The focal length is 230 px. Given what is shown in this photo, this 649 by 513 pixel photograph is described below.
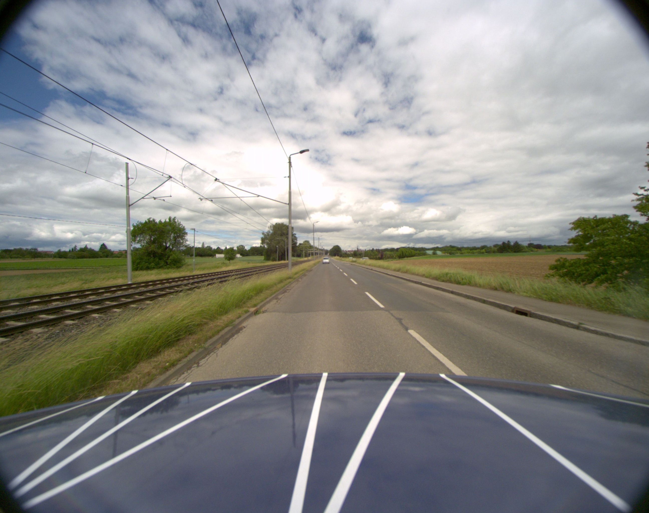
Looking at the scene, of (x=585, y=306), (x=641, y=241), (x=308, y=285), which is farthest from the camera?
(x=308, y=285)

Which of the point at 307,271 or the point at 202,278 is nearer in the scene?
the point at 202,278

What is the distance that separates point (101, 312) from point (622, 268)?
17.8 metres

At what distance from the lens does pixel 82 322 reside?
21.3ft

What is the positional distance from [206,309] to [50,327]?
4.55m

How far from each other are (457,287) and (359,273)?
1026 centimetres

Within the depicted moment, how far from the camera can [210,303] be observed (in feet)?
17.9

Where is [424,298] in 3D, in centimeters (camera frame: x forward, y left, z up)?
(940, -406, -163)

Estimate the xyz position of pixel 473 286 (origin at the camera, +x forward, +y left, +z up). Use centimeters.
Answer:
(1133, -733, -136)

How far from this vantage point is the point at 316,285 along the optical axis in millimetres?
13803

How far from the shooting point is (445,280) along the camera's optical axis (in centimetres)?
1340

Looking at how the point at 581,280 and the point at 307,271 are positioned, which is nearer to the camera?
the point at 581,280

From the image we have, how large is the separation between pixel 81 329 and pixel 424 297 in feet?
36.3

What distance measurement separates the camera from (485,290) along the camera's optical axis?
33.9 feet

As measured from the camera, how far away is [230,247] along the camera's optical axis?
190 feet

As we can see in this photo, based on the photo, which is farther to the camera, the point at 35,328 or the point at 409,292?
the point at 409,292

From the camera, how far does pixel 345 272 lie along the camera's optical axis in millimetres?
22372

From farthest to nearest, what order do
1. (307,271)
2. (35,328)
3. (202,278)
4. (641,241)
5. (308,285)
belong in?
(307,271) > (202,278) > (308,285) > (641,241) > (35,328)

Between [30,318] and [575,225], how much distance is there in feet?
63.5

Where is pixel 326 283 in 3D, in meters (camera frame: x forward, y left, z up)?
(14.46, -0.03, -1.54)

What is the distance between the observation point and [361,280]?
15899 mm

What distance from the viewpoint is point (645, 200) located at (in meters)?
9.09

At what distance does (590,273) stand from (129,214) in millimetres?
25550
